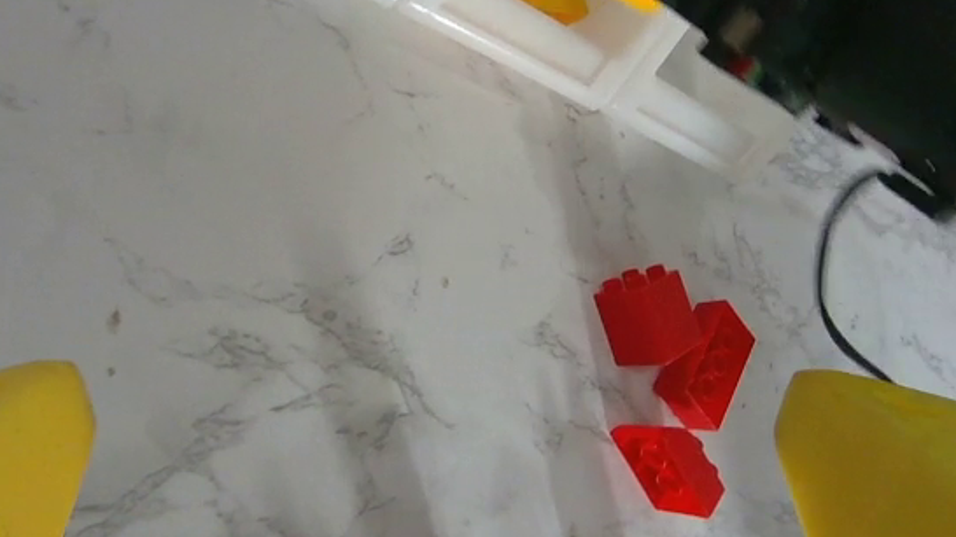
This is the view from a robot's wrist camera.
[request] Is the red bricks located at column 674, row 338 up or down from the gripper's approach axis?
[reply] down
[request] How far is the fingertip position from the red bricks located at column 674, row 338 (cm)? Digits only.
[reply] 26.6
